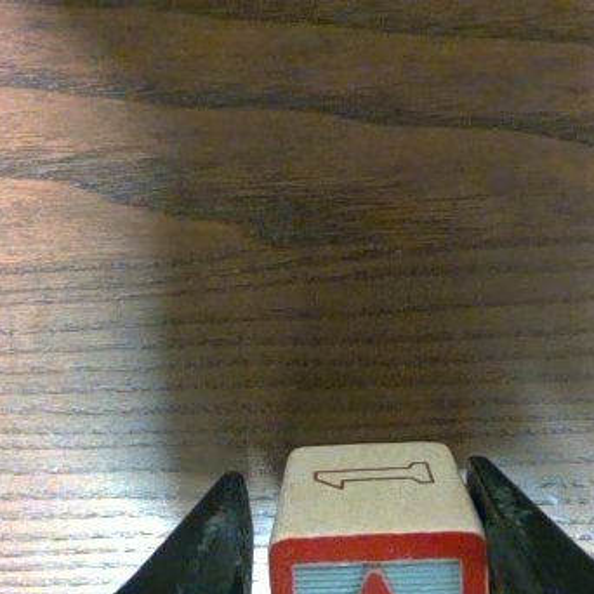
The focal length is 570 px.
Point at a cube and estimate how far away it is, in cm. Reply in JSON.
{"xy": [376, 539], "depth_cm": 7.4}
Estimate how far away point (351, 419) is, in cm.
10.3
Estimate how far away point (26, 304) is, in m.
0.100
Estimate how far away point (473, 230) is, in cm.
9.7
